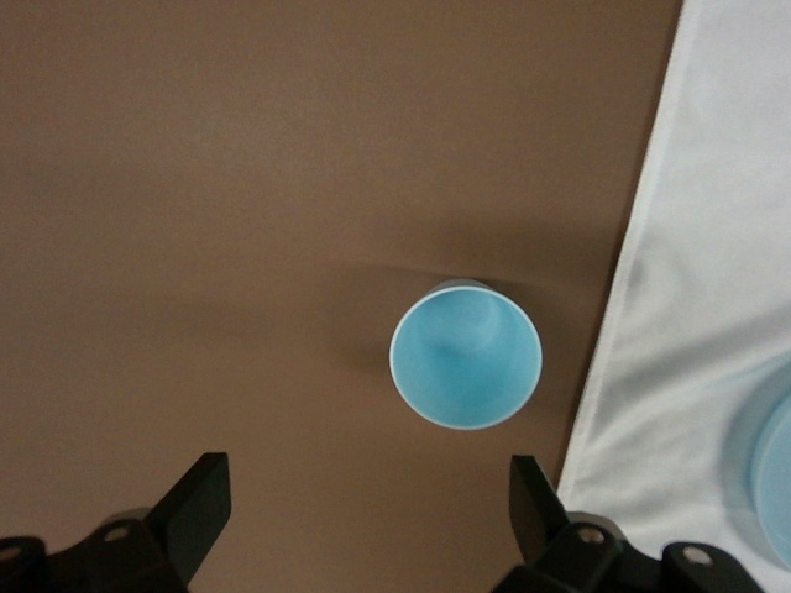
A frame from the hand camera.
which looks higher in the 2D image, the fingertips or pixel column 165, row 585 The fingertips.
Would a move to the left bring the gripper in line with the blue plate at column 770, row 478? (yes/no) No.
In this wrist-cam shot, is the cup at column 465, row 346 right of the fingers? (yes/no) Yes.
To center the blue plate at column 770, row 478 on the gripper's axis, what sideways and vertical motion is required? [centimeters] Right 26.5 cm; down 7.3 cm.
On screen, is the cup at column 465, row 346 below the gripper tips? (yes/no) No.
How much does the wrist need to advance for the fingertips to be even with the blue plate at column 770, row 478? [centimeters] 15.7 cm.
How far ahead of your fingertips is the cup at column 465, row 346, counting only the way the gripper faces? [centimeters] 16.8 cm.
